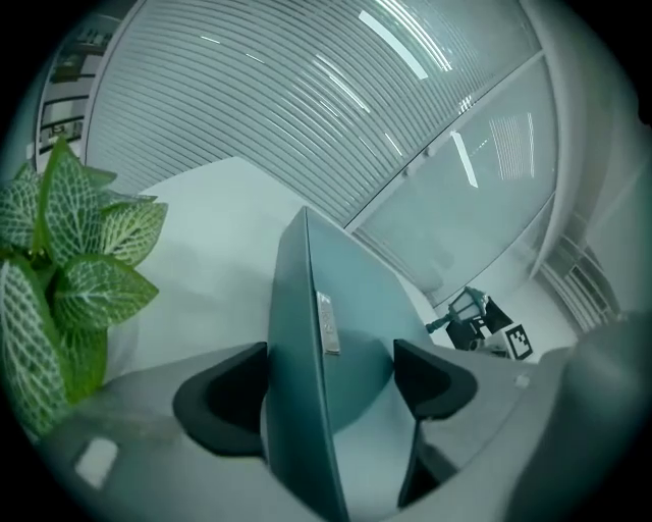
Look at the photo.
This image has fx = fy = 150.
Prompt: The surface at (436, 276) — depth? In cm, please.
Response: 75 cm

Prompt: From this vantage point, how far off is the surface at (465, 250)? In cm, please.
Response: 66 cm

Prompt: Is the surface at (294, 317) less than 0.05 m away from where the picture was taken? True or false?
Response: false

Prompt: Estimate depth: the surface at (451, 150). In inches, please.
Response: 14 in

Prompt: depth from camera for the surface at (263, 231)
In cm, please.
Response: 18 cm

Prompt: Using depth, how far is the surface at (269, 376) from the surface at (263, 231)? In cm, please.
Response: 16 cm

